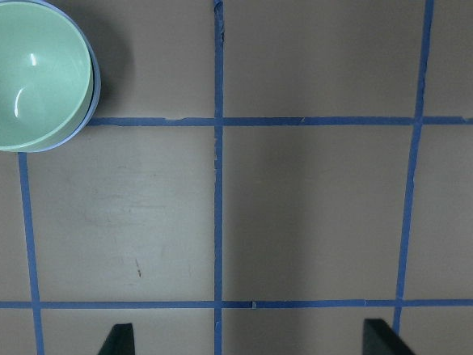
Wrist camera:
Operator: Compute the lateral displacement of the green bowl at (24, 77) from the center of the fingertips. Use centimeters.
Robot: left 23.6cm
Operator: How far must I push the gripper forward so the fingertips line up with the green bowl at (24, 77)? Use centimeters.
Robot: 29.0cm
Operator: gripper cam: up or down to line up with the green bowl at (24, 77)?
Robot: up
